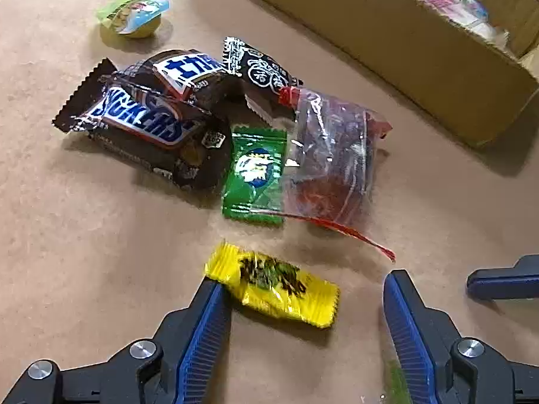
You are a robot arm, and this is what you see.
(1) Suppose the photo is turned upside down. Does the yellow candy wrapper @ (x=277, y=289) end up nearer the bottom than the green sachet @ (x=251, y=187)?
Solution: No
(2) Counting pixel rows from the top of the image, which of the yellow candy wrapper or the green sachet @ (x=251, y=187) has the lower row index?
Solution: The green sachet
